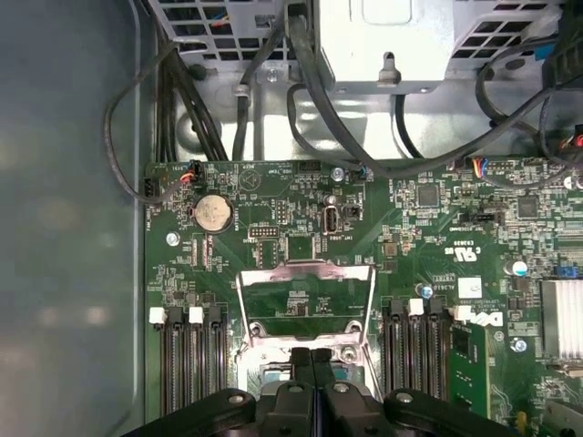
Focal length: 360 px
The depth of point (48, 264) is 12.5 cm.
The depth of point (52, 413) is 12.7 cm.
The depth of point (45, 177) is 12.2 cm.
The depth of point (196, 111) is 21.8 cm.
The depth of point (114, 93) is 17.6 cm.
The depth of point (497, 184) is 20.7 cm.
